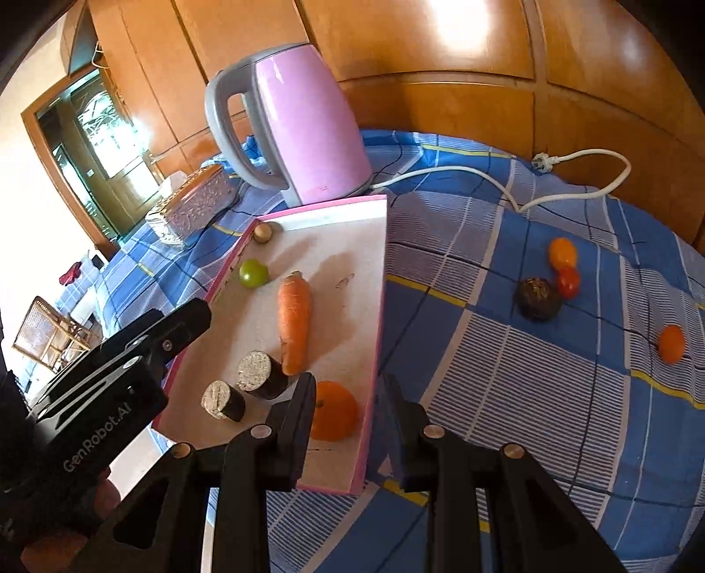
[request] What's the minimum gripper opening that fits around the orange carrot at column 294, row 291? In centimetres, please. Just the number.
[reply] 2.6
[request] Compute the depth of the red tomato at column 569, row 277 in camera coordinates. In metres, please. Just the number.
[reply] 0.185
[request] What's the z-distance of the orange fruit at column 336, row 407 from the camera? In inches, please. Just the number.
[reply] 6.2
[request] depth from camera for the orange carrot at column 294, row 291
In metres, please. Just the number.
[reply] 0.233
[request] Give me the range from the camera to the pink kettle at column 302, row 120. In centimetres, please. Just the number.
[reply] 26.4
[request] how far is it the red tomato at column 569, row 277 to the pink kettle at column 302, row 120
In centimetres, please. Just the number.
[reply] 33.1
